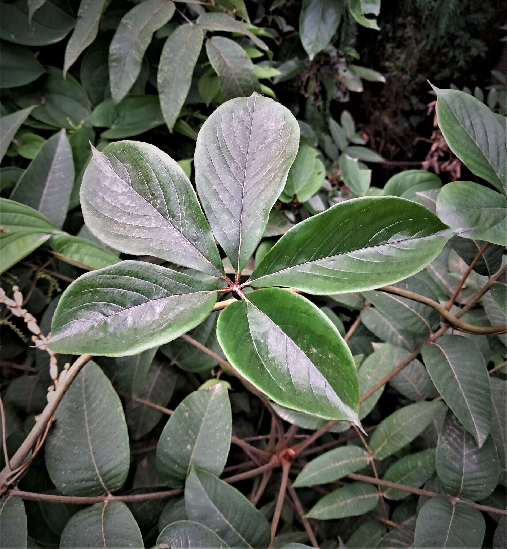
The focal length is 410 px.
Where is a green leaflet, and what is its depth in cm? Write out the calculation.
Location: (354, 247)
Edge pixels: (252, 274), (446, 226)
Span in pixels = √((446 − 252)² + (274 − 226)²) = 200 px
True span ≈ 10.0 cm
Distance from the camera = focal length × true span ÷ span in pixels = 410 × 10.0 ÷ 200 = 20.5 cm
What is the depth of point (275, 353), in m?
0.193
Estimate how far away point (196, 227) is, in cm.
22.6
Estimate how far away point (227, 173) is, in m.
0.226
